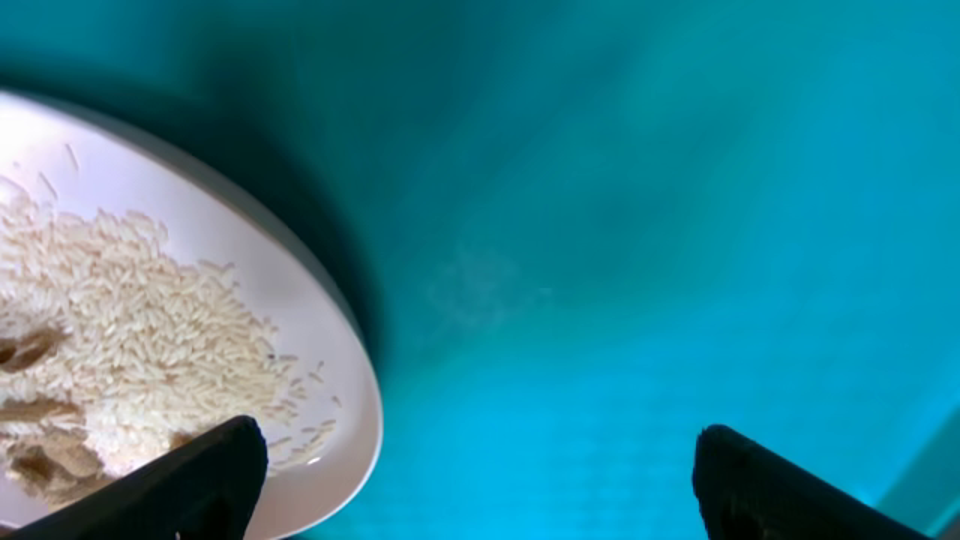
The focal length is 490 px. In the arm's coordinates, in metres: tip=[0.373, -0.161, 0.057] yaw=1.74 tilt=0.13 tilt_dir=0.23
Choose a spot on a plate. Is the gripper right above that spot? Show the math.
Plate: pixel (87, 164)
Going straight down, the gripper lands at: (477, 276)
Gap right in the image ≈ -0.095 m
Gap up in the image ≈ 0.038 m
Image right, in the arm's axes = (cos(yaw), sin(yaw)) = (cos(1.74), sin(1.74)) = (-0.168, 0.986)
Image up, in the arm's axes = (-sin(yaw), cos(yaw)) = (-0.986, -0.168)
Move = gap right * image right + gap up * image up = -0.095 * (-0.168, 0.986) + 0.038 * (-0.986, -0.168) = (-0.022, -0.100) m
New position = tip + move = (0.373, -0.161) + (-0.022, -0.100) = (0.351, -0.261) m
Length of the move = sqrt((-0.022)^2 + (-0.100)^2) = 0.102 m
Lined up (within 0.02 m)? 0.102 >= 0.02, so no
